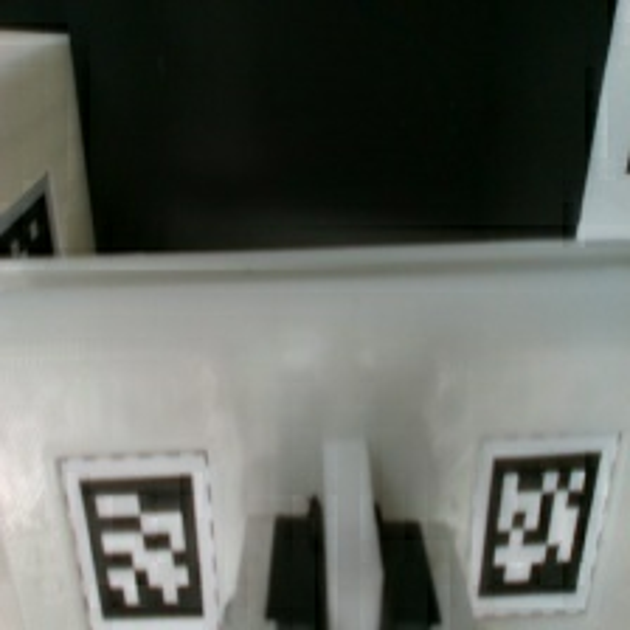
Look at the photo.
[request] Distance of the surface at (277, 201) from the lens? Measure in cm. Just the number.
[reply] 13.9
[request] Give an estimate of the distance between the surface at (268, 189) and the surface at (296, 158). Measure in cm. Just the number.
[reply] 1.1
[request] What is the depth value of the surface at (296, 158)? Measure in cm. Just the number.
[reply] 13.5
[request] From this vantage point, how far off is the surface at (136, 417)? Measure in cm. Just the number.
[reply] 7.7
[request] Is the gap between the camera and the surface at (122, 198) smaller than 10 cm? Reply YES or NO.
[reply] NO
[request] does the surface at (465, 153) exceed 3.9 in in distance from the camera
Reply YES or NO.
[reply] YES
